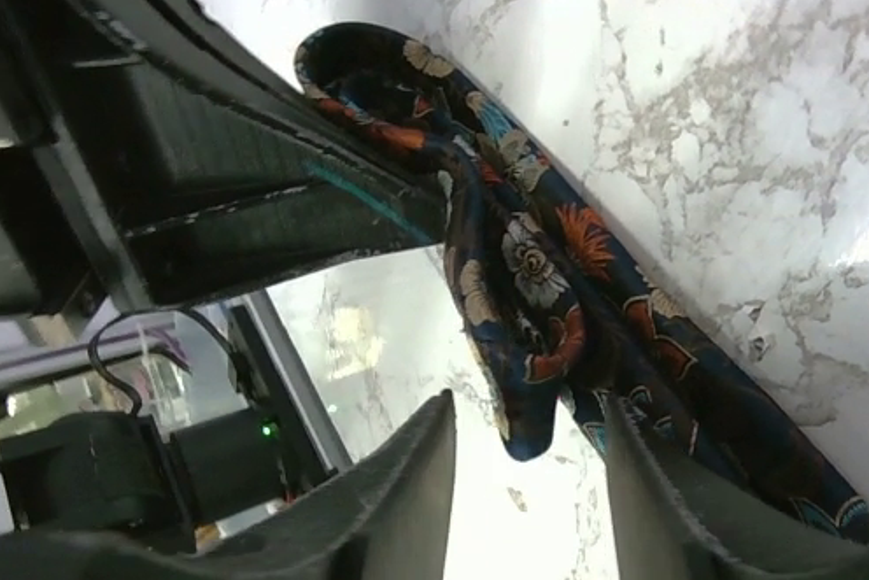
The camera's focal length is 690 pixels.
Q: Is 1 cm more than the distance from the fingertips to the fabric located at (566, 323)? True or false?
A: False.
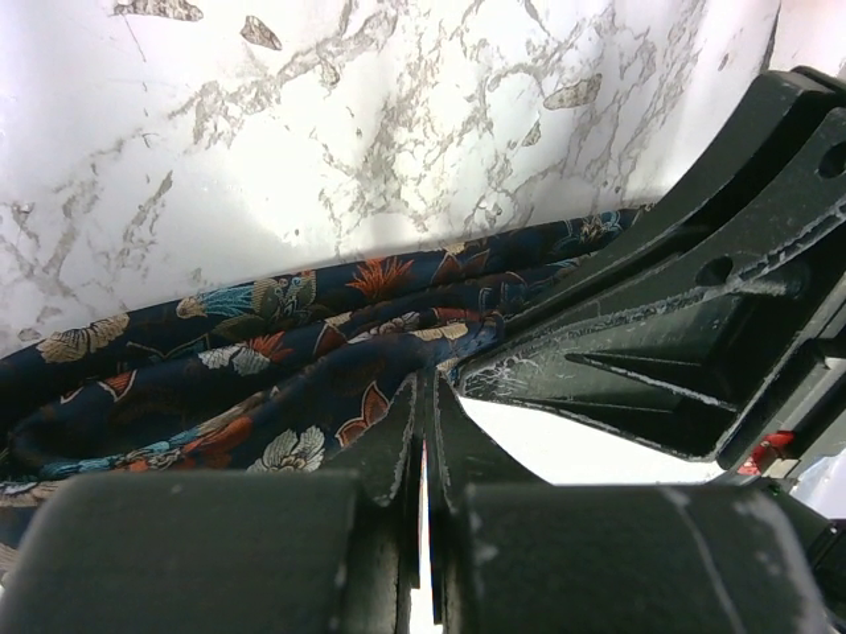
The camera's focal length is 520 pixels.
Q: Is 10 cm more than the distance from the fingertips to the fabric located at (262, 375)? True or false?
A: True.
